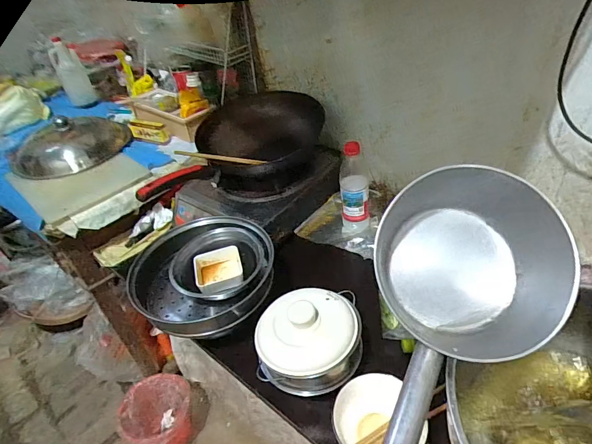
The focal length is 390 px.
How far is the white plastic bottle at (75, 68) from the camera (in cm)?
132.3
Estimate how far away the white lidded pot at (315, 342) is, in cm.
62.9
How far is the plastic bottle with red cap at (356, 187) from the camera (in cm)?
88.3
